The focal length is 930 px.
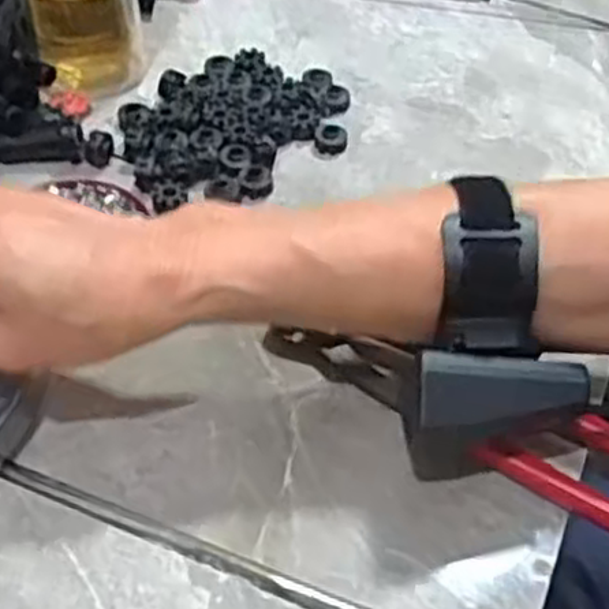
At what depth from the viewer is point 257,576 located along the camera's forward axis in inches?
14.34

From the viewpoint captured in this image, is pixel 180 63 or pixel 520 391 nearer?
pixel 520 391

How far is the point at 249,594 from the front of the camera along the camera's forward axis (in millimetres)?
360

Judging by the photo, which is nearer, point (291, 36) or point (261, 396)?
point (261, 396)

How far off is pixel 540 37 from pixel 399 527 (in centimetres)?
37.3

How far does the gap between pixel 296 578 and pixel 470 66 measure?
1.164 ft

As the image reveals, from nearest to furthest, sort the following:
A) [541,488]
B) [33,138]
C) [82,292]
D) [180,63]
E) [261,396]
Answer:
[82,292] < [541,488] < [261,396] < [33,138] < [180,63]

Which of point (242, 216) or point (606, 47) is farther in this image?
point (606, 47)

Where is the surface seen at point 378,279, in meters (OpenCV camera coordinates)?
(0.028, -0.010, 0.349)

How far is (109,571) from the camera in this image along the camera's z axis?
1.201 ft

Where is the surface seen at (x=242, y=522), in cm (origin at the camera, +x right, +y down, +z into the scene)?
(-2.5, 8.8, 38.0)

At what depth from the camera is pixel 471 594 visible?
1.175 ft

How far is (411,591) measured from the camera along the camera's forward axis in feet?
1.172

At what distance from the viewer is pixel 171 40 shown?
1.956ft

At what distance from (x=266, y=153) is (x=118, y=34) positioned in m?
0.138

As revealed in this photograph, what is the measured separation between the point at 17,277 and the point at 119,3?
0.286m

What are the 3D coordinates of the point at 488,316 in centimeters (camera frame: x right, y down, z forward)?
(7.0, 0.4, 35.0)

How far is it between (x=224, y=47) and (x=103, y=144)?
0.125 meters

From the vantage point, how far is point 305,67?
0.574 meters

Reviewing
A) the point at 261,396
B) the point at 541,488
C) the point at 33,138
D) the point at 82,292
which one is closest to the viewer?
the point at 82,292

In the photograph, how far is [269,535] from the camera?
376mm

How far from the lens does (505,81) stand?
57.8cm

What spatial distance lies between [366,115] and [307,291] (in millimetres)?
233
